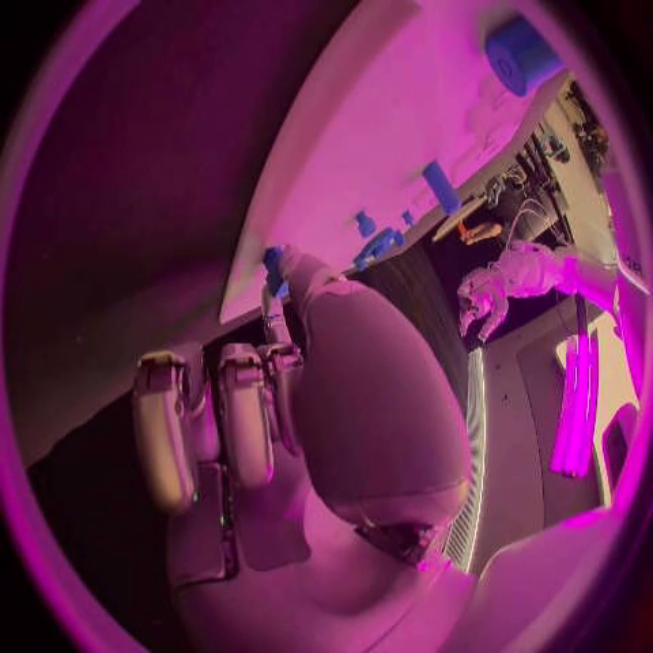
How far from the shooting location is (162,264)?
0.076 meters

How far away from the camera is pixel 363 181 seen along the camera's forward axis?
9.3 centimetres

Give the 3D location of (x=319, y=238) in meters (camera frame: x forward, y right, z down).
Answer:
(0.128, -0.002, -0.052)

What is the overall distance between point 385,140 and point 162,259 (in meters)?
0.124

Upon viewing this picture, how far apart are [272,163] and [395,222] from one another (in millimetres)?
247

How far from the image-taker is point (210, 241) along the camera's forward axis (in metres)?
0.089

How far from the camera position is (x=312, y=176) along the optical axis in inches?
2.70

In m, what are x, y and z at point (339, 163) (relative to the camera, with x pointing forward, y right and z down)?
(0.070, 0.008, -0.059)

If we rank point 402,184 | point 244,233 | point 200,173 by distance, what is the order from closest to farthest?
point 200,173, point 244,233, point 402,184

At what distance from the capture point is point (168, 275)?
0.085 m

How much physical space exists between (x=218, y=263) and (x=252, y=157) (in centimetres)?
6.5

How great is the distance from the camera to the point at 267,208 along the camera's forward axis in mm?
80

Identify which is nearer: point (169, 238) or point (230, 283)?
point (169, 238)

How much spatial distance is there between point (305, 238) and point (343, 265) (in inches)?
7.50

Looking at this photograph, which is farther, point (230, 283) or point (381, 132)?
point (230, 283)

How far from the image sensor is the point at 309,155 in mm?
58

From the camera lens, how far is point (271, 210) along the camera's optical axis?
0.259 ft

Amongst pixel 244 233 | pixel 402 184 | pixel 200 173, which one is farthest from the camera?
pixel 402 184

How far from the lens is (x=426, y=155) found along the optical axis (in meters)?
0.096

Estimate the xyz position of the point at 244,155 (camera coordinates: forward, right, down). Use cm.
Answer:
(6.2, -3.3, -5.9)

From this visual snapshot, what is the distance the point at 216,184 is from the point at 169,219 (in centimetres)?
2.6
